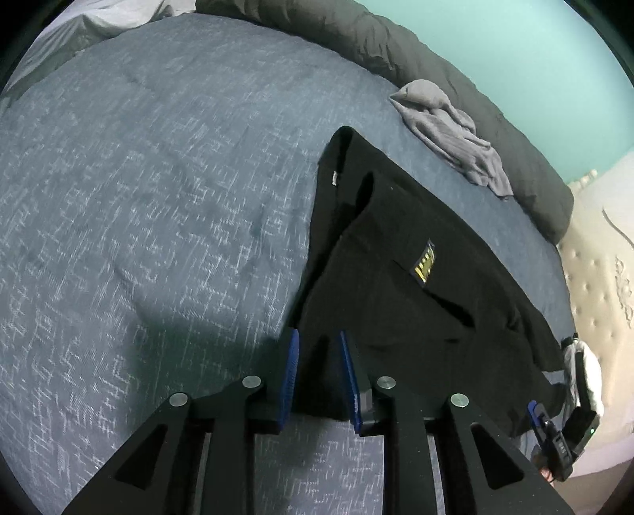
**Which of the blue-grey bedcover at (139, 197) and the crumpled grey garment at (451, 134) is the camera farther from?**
The crumpled grey garment

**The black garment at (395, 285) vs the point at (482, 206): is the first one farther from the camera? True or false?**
False

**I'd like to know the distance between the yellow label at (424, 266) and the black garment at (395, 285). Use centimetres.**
4.0 cm

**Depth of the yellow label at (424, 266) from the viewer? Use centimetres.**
20.9 cm

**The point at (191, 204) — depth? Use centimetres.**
16.0 cm

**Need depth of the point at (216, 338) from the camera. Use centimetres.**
13.5 cm

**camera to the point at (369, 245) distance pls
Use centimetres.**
18.8 cm

